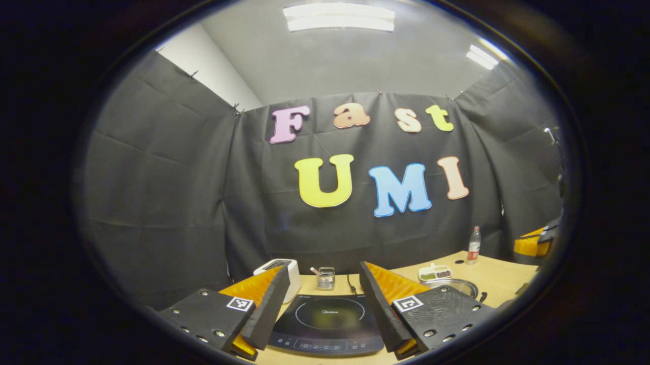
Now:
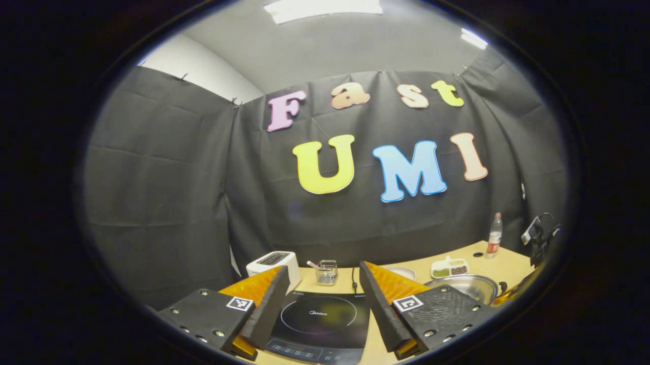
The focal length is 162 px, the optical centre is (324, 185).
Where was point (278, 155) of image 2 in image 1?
[279, 167]
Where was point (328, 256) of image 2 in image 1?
[326, 264]
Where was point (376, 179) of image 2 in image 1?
[370, 196]
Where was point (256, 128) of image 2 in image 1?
[258, 138]
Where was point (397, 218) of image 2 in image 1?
[388, 231]
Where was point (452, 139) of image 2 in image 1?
[439, 162]
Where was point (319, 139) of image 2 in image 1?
[320, 155]
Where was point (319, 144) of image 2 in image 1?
[320, 161]
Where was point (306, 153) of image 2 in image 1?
[308, 168]
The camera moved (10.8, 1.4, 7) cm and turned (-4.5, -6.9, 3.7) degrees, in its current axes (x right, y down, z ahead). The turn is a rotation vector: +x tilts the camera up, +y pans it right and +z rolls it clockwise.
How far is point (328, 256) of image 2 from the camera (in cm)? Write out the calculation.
Match in image 1: (326, 264)
Lens distortion: too large to triangulate
Depth by eye ~ 80.7 cm
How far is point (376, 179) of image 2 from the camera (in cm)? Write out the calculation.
Match in image 1: (370, 196)
Lens distortion: small
Corrected for the turn = (370, 196) rotated by (4.5, 6.9, -3.7) degrees = (392, 180)
Parallax in x = 392 - 376 = 16 px
Pixels from centre = 392 - 324 = 68 px
Depth = (focal length * move right - pixels from centre * move ahead) / parallax = (162 * 10.8 - 68 * 7) / 16 = (1749.6 - 476) / 16 = 1273.6 / 16 = 79.6 cm
